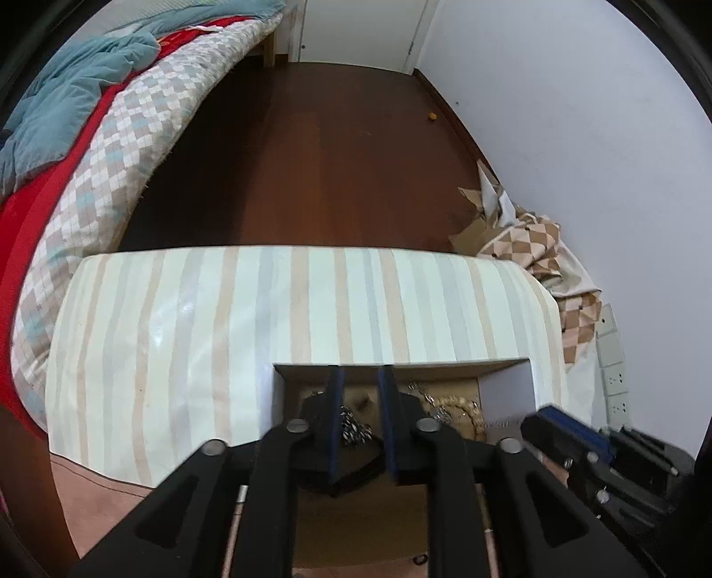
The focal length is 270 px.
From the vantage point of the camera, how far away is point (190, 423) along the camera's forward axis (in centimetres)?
16.8

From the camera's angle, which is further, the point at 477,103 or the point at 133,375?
the point at 477,103

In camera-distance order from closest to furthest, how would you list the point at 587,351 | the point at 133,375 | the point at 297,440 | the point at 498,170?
the point at 297,440, the point at 133,375, the point at 587,351, the point at 498,170

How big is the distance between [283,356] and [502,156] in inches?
47.29

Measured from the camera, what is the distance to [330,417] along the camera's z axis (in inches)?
3.40

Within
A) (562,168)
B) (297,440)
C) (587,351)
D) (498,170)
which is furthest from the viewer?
(498,170)

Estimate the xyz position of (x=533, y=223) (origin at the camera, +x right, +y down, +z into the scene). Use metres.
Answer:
(0.467, -0.207, 0.597)

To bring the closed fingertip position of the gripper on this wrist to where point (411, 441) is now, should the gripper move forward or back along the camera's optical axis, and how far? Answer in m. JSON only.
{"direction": "back", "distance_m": 0.056}

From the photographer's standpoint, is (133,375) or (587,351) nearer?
(133,375)

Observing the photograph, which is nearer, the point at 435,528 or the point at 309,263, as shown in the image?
the point at 435,528

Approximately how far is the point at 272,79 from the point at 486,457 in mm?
1893

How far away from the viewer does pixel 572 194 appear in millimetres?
625

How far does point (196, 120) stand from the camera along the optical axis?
3.050 ft

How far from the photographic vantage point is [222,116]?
967 millimetres

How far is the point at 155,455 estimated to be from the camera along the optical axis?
0.486ft

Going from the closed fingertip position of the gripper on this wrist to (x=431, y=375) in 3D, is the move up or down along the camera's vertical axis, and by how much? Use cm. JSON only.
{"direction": "down", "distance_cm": 2.0}

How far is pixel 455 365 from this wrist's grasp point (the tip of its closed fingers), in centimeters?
6.6

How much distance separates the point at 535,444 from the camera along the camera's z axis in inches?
4.41

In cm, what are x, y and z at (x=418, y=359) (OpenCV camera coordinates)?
(5.2, 5.0, 22.6)

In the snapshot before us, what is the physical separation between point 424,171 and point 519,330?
3.170 feet

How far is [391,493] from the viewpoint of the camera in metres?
0.176

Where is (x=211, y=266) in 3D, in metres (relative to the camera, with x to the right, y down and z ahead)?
(-0.134, -0.032, 0.222)

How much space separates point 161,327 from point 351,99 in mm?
1515

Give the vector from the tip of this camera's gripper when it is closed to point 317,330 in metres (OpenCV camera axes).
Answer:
(-0.033, -0.011, 0.089)

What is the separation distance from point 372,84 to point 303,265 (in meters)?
1.746

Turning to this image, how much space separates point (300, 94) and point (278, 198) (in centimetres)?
84.3

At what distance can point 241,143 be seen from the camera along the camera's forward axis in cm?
90.3
